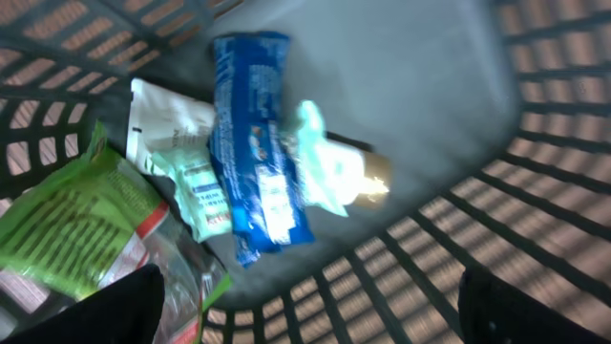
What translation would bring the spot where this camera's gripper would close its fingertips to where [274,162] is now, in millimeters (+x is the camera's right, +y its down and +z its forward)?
(-22, -41, 128)

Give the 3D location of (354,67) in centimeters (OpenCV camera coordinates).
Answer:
(4.3, -9.6, 28.2)

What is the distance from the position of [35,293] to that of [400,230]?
264 millimetres

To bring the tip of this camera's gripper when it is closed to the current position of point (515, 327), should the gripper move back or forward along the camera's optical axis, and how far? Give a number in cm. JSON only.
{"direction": "back", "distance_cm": 3.0}

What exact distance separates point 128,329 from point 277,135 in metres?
0.17

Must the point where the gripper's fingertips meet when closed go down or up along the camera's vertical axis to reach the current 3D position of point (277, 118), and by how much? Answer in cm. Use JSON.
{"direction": "up", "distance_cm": 7.5}

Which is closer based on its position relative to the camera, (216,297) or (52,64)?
(52,64)

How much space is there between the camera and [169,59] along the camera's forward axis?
249mm

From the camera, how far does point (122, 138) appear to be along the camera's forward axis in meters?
0.26

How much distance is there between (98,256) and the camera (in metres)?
0.17

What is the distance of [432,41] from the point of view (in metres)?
0.29

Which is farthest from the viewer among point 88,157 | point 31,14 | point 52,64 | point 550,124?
point 550,124

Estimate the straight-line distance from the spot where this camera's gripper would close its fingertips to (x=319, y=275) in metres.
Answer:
0.21

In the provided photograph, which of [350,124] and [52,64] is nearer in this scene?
[52,64]

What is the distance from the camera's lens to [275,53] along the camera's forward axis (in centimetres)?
24.8

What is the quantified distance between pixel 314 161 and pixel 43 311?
18.7 cm

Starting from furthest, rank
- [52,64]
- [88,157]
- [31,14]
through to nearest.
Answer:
1. [88,157]
2. [52,64]
3. [31,14]

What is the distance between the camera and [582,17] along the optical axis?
0.20 m

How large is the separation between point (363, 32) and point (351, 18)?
0.052ft

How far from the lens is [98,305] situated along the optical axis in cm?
6.9

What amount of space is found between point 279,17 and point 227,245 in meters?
0.21

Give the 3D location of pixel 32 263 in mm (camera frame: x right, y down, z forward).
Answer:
(-132, 43, 148)

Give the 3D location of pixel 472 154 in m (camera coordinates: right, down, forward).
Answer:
(0.168, -0.019, 0.314)

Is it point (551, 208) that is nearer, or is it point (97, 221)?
point (97, 221)

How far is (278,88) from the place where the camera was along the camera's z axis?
0.811 feet

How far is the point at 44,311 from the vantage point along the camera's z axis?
16.3 centimetres

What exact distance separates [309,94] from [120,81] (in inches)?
6.08
